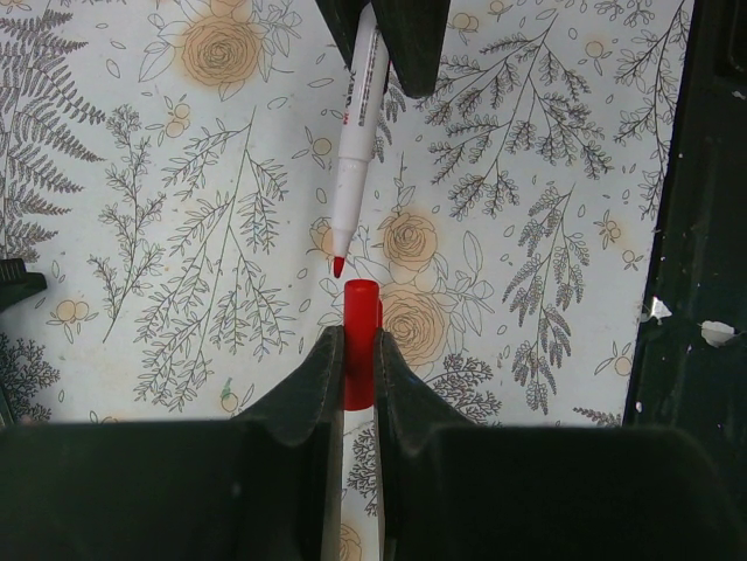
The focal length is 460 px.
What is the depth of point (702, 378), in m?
0.211
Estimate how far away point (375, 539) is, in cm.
20.4
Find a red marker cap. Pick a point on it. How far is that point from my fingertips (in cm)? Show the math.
Where the fingertips would meet: pixel (360, 340), depth ≈ 14.9 cm
Red marker cap: pixel (360, 339), depth ≈ 14.0 cm
Ahead = object depth - fingertip depth = 14.0 - 14.9 = -0.9 cm
Right of the fingertips ≈ 0.0 cm
Down from the fingertips ≈ -0.1 cm
Straight-line distance = √(ahead² + right² + down²) = √((-0.9)² + 0.0² + (-0.1)²) = 0.9 cm
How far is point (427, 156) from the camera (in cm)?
22.7
